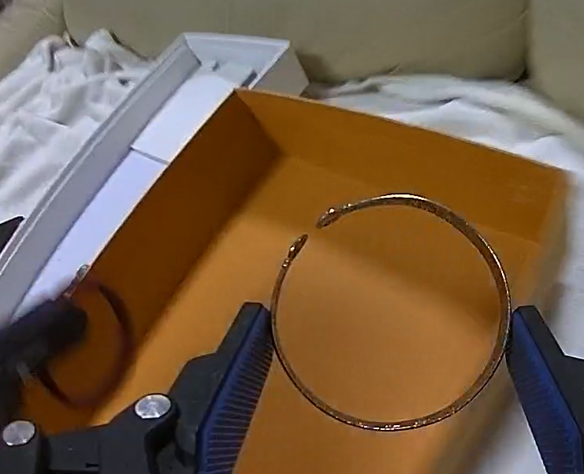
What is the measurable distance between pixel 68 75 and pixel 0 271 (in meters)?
0.340

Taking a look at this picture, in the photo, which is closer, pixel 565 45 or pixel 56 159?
pixel 565 45

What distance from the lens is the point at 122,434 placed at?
7.7cm

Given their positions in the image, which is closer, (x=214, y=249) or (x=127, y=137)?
(x=214, y=249)

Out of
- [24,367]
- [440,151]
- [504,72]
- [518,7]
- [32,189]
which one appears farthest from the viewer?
[32,189]

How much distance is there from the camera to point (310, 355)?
0.752 ft

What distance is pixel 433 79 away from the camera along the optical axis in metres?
0.309

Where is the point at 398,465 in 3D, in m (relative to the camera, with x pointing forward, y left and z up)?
(0.185, -0.040, -0.097)

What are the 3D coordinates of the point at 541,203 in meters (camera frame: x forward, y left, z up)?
(0.179, -0.101, 0.012)

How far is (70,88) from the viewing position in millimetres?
491

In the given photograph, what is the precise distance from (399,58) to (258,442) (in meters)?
0.263

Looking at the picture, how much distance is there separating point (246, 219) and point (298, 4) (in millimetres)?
172

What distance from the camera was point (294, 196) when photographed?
0.291 meters

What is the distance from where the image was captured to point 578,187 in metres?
0.226

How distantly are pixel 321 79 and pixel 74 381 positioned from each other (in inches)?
10.88

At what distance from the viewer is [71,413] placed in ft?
0.864

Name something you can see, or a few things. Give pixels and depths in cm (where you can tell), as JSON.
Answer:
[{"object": "red bangle", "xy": [105, 340]}, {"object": "thin open metal bangle", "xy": [491, 261]}, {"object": "orange box", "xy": [235, 214], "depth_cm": 30.4}]

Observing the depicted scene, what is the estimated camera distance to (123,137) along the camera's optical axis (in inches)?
15.47
